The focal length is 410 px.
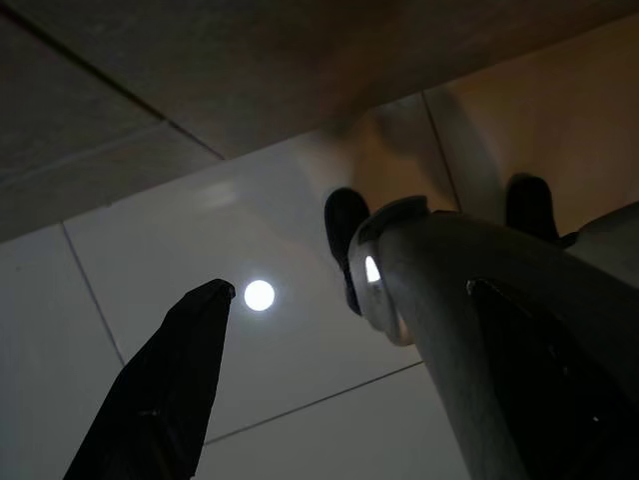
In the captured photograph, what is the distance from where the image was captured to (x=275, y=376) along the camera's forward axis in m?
0.639

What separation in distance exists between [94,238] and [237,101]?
44.2 cm

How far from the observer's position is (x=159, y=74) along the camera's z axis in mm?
199

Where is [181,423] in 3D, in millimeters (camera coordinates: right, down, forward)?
(-26, 35, 74)

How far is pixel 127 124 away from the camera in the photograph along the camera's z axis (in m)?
0.260

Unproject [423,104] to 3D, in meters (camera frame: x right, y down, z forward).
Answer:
(0.158, -0.203, 0.620)

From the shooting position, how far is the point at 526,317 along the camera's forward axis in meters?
0.086

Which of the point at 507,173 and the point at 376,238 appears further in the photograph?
the point at 507,173

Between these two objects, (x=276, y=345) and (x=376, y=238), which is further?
(x=276, y=345)

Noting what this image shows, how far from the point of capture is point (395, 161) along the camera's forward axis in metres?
0.618

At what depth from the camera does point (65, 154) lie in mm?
279

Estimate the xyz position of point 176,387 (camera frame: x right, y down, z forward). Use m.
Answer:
(-0.026, 0.027, 0.073)

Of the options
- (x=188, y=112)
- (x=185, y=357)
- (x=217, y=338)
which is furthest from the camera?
(x=188, y=112)

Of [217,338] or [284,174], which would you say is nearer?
[217,338]

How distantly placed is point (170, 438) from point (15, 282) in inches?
26.96

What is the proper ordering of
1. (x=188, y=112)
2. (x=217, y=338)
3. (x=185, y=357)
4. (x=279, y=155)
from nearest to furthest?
1. (x=185, y=357)
2. (x=217, y=338)
3. (x=188, y=112)
4. (x=279, y=155)

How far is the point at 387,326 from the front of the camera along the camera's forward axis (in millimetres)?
282

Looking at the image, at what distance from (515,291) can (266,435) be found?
0.644 m

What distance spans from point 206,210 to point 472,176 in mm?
414

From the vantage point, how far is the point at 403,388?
65.3 centimetres

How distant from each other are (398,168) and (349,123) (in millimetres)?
101

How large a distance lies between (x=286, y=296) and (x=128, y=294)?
24.0 centimetres

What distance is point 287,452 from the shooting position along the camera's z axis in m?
0.651
